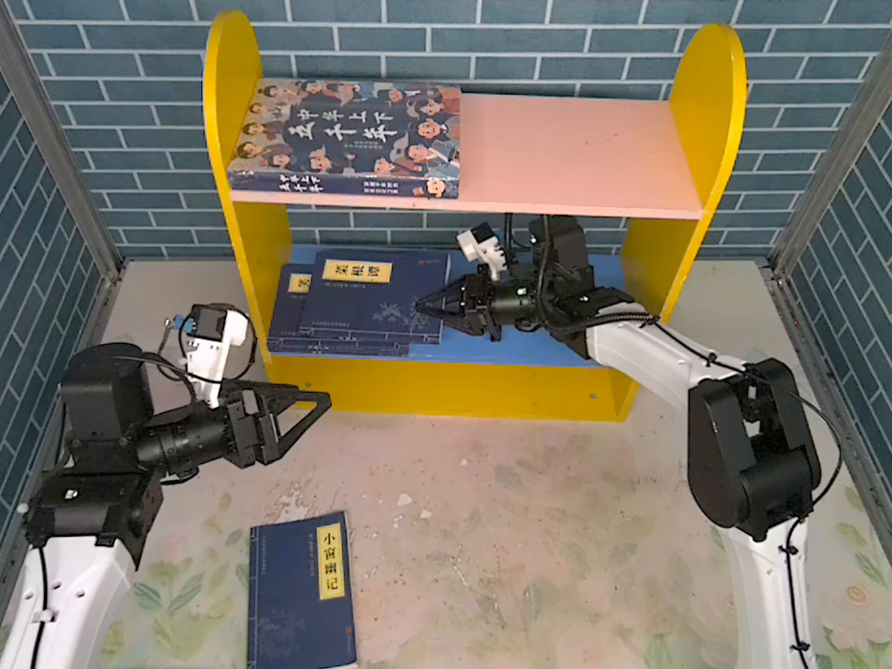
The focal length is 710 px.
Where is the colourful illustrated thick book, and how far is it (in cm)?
(318, 137), 75.9 cm
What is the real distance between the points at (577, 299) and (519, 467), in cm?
30.5
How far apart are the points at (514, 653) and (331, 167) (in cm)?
59.3
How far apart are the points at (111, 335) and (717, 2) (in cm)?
102.9
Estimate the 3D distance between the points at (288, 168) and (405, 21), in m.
0.358
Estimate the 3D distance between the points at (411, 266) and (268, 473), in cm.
34.9
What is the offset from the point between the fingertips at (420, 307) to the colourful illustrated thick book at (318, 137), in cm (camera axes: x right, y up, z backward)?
-10.9, 17.8, 16.6
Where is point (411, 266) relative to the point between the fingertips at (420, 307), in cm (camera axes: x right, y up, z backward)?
-1.2, 5.5, -2.5
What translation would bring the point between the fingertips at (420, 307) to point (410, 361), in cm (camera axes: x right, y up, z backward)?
-1.3, -7.2, -0.8
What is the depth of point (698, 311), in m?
1.190
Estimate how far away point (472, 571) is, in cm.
89.3
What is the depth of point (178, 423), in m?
0.625
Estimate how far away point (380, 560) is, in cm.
90.0
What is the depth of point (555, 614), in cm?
85.9
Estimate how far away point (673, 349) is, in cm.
66.7
